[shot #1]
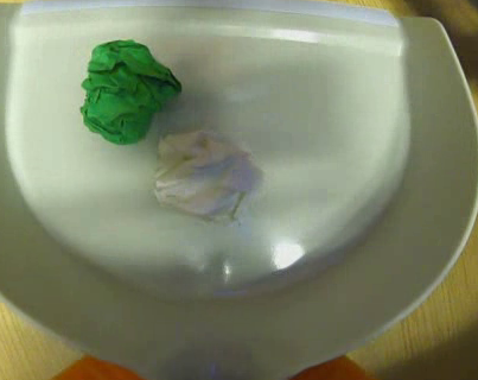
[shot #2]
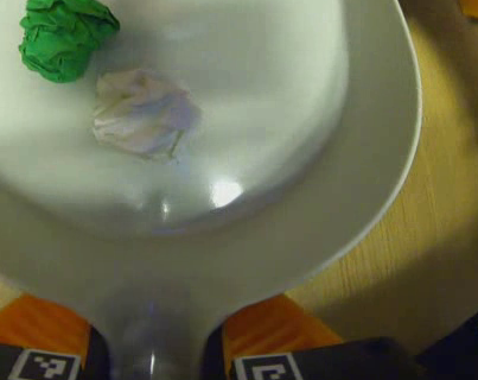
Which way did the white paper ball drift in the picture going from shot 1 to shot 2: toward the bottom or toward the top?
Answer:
toward the top
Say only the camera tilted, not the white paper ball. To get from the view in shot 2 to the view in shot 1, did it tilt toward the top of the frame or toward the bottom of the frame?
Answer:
toward the top of the frame
